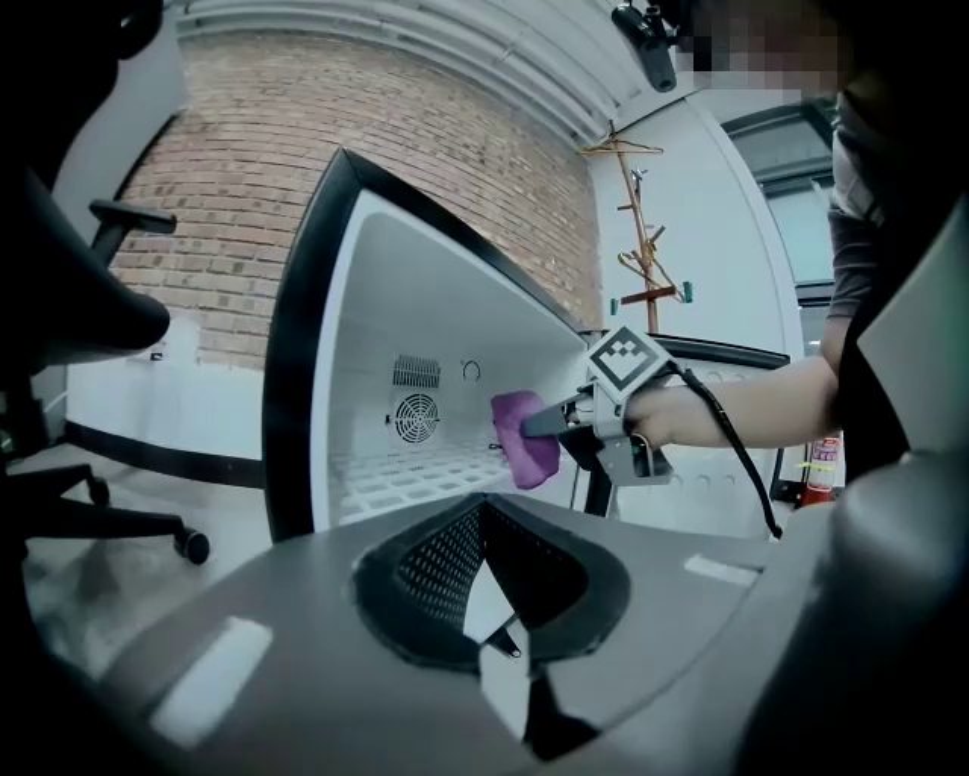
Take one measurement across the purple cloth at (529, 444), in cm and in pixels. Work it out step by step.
Actual size ~ 13.1 cm
Edges: (511, 393), (543, 482)
Size in the image = sqrt((543 - 511)**2 + (482 - 393)**2) = 95 px
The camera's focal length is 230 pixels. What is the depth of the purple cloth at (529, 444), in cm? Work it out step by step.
Distance = focal length * actual size / size in the image = 230 * 13.1 / 95 = 31.7 cm
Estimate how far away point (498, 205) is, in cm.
96.3
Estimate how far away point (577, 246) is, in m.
1.288
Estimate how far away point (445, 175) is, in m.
0.809
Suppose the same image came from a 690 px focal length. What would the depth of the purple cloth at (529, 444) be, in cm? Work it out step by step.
Distance = focal length * actual size / size in the image = 690 * 13.1 / 95 = 95.1 cm
